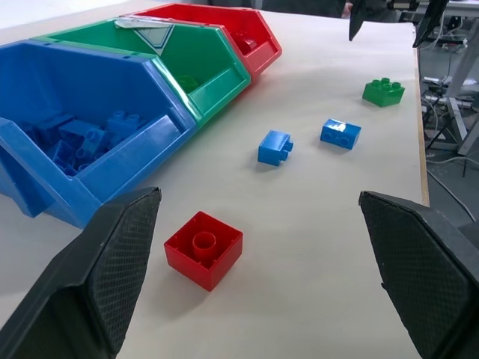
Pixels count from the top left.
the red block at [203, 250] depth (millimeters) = 158
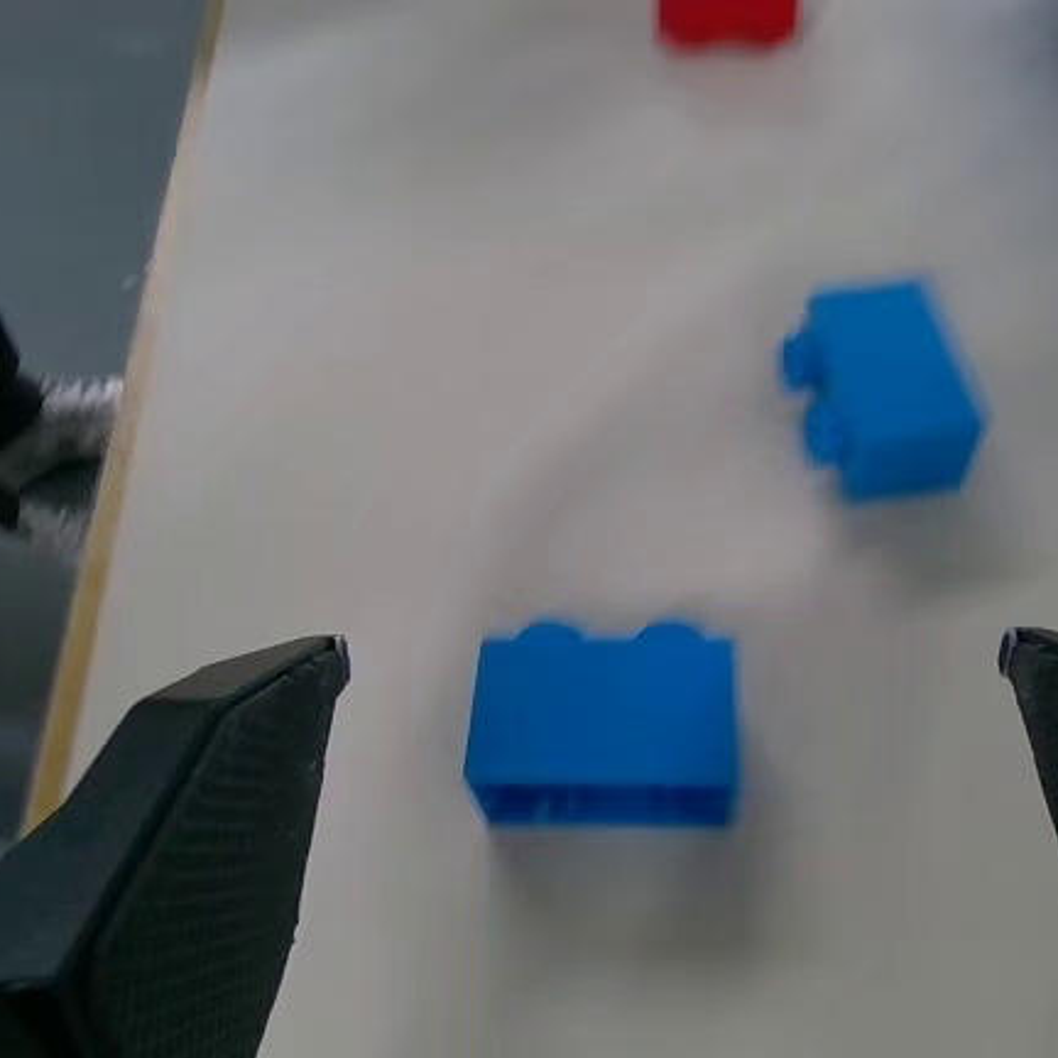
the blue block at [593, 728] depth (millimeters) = 118
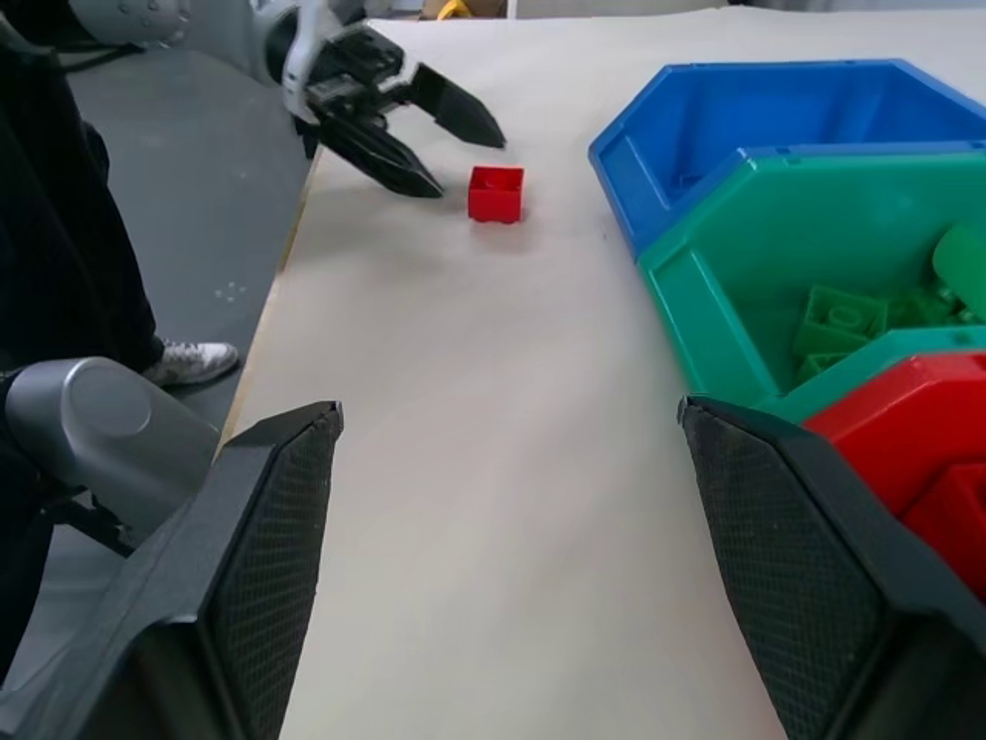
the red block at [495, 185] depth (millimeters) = 372
